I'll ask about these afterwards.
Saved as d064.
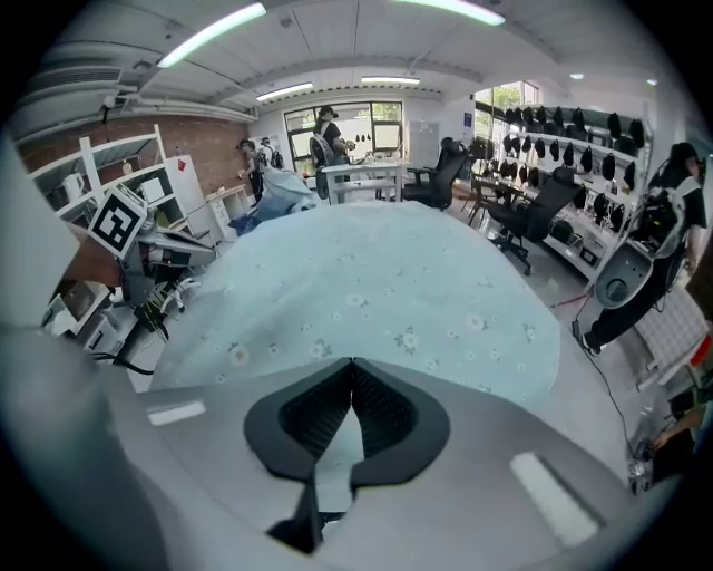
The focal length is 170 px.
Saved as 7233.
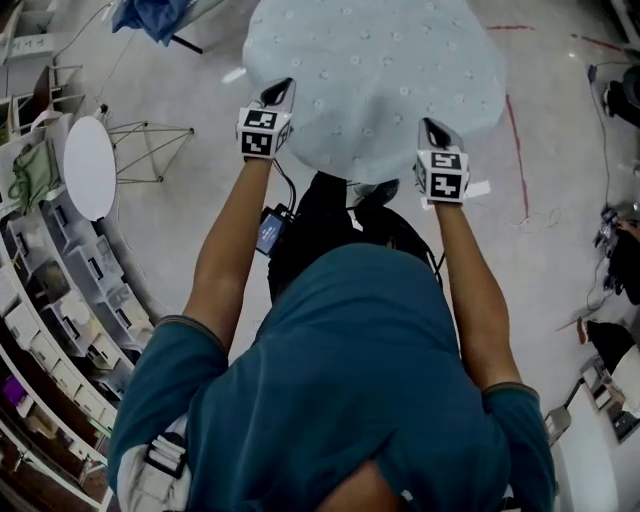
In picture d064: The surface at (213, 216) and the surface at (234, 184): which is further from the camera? the surface at (234, 184)
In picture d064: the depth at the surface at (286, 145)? ~421 cm
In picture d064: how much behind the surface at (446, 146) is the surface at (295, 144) ~271 cm
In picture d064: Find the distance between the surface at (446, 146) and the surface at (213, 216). ~376 cm
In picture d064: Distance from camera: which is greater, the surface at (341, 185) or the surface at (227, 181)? the surface at (227, 181)
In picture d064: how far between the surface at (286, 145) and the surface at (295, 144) ~29 cm
